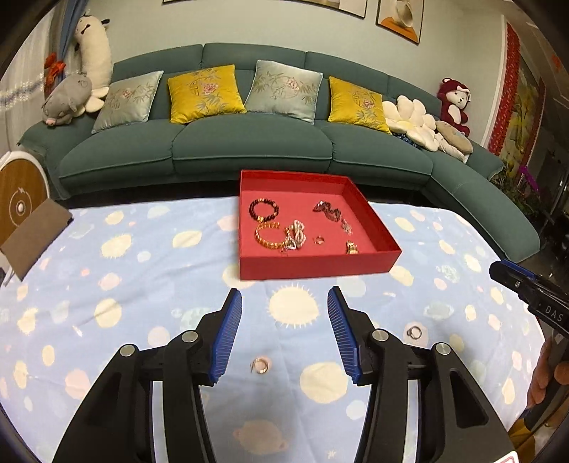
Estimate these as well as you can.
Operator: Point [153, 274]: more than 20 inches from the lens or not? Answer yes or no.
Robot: no
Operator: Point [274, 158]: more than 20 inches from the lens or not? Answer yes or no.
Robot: yes
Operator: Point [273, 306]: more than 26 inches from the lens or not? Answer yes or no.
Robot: no
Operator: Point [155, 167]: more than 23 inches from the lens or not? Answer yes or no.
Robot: yes
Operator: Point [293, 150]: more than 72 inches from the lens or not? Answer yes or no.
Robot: no
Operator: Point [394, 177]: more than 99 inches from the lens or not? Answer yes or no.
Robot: no
